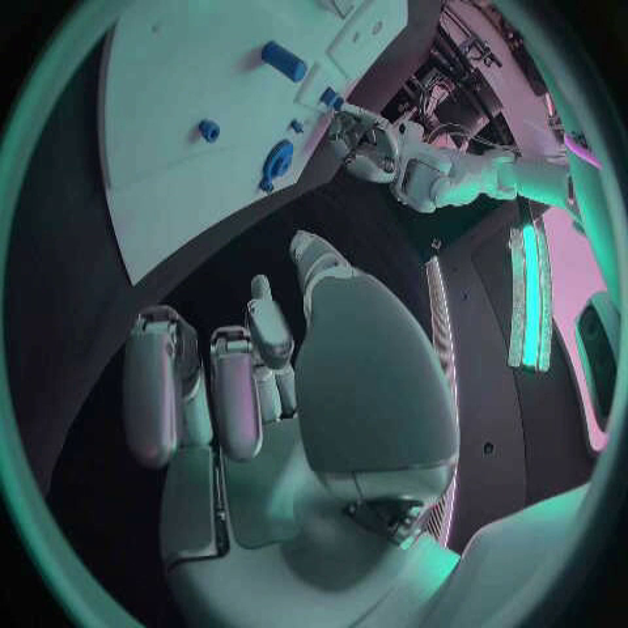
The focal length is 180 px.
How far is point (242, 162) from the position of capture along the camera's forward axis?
0.606 feet

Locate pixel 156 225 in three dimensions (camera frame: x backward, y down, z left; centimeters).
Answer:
(-12.8, -6.9, 15.1)

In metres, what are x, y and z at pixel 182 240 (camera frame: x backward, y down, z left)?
(-0.185, -0.075, 0.162)

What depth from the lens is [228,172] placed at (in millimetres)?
175

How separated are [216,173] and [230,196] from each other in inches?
2.37

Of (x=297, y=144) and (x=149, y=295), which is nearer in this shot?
(x=149, y=295)

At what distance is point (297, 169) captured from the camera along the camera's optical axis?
1.134 ft

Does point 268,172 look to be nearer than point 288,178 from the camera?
Yes

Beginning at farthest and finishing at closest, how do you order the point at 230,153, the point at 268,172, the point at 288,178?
the point at 288,178
the point at 268,172
the point at 230,153

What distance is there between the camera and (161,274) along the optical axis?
199mm

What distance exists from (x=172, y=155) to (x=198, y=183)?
0.054 m

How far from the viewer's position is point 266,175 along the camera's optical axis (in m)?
0.244

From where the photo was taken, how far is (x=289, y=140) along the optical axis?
0.230 metres

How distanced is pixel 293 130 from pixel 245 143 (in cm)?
9.9

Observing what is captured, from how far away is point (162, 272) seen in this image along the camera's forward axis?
20.1 cm

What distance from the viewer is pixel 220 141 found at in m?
0.130

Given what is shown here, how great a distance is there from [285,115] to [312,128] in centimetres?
10.2

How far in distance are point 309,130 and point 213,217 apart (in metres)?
0.206

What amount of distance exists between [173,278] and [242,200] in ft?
0.496

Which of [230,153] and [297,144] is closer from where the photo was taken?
[230,153]

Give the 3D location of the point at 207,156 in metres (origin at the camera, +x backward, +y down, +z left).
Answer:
(-0.130, -0.123, 0.100)

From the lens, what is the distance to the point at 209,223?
0.218m

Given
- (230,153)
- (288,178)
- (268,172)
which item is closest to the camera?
(230,153)
